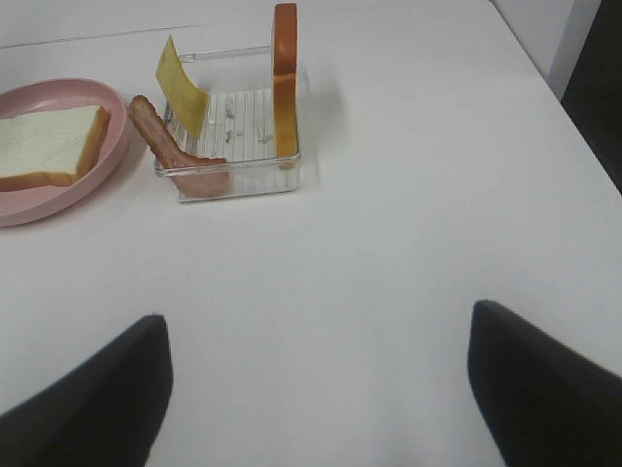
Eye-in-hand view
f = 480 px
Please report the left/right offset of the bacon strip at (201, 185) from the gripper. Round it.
About 10 cm to the left, I think.
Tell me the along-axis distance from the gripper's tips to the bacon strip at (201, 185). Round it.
34 cm from the fingertips.
